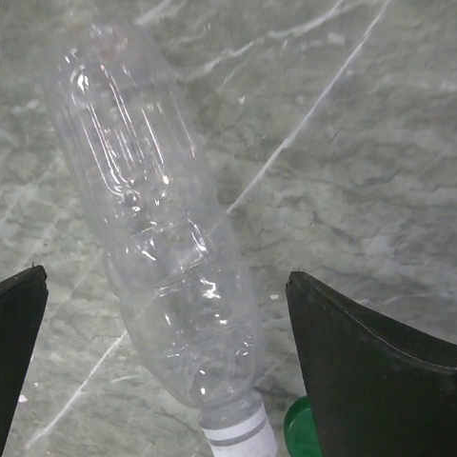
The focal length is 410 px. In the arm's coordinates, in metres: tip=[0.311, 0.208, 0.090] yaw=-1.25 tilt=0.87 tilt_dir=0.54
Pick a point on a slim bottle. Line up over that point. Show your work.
Slim bottle: at (177, 270)
Spot straight below the gripper: (209, 256)
Error right in the image ≈ -0.018 m
Error up in the image ≈ -0.009 m
Image right, in the arm's axes = (cos(yaw), sin(yaw)) = (cos(-1.25), sin(-1.25)) = (0.315, -0.949)
Image up, in the arm's axes = (-sin(yaw), cos(yaw)) = (0.949, 0.315)
Move = error right * image right + error up * image up = -0.018 * (0.315, -0.949) + (-0.009) * (0.949, 0.315) = (-0.014, 0.014) m
Target = tip + move = (0.311, 0.208) + (-0.014, 0.014) = (0.297, 0.222) m
Length of the move = sqrt((-0.014)^2 + 0.014^2) = 0.01980 m
Lined up to begin with (within 0.02 m)? 0.01980 < 0.02, so yes
